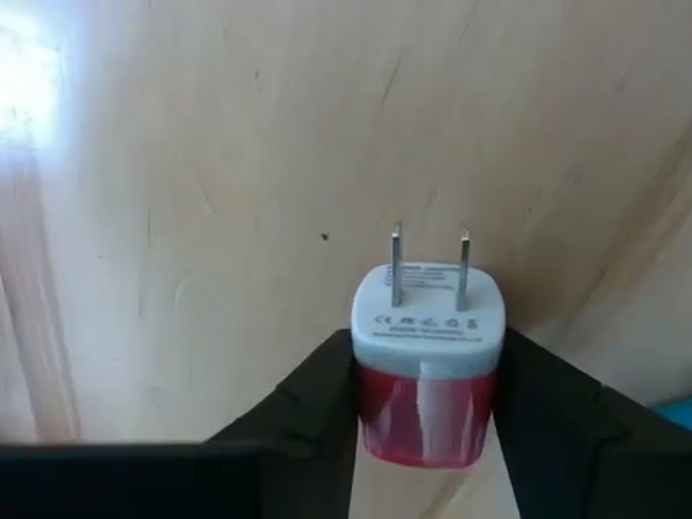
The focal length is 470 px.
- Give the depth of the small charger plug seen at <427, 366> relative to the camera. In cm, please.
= 8
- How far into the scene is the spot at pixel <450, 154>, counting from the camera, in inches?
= 4
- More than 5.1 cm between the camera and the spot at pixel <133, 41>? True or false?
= True
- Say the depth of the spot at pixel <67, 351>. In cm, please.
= 17
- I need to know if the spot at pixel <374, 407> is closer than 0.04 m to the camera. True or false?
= False
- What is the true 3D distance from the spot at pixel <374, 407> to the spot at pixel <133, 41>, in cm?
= 9
